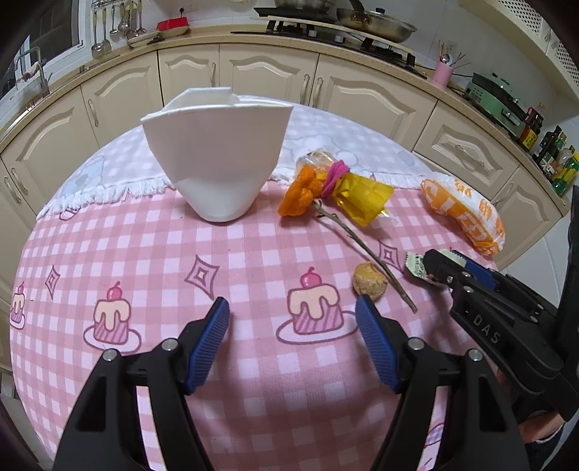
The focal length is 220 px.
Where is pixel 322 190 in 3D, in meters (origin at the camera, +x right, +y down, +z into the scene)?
(0.026, -0.043, 0.182)

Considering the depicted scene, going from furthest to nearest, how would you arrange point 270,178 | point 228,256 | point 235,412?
point 270,178 > point 228,256 > point 235,412

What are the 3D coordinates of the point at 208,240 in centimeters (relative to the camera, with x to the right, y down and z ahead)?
(-6.1, -0.2, 15.7)

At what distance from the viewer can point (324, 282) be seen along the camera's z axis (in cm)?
15.1

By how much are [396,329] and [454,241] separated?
174 millimetres

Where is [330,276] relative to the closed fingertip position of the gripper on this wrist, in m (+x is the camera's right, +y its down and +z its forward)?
(0.028, -0.011, 0.024)

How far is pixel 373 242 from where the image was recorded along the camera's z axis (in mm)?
176

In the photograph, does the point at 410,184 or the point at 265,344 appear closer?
the point at 265,344

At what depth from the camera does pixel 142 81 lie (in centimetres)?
66.6

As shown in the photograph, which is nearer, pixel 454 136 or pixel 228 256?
pixel 228 256

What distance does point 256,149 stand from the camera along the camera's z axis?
0.447 ft

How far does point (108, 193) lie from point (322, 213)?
0.21 metres

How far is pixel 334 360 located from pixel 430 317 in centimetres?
8.7

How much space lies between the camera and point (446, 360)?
64 millimetres

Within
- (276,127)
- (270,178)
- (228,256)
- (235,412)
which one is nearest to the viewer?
(235,412)

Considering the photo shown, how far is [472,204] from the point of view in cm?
16.8

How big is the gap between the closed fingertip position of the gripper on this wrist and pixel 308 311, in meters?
0.02

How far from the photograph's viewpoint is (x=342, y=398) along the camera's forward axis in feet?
0.35

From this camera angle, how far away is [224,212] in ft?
0.52

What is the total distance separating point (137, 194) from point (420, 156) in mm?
822

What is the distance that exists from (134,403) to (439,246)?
25.0 centimetres

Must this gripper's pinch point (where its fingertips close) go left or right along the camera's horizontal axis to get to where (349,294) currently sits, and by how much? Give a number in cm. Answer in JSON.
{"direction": "right", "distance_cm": 4.0}

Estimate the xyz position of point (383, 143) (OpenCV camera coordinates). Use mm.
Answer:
(131, -140, 275)

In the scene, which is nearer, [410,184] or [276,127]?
[276,127]

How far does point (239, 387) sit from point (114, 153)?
297 millimetres

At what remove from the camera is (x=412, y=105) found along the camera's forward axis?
538mm

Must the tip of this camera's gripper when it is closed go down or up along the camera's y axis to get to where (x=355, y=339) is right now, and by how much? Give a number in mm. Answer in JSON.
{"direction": "down", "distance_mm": 28}
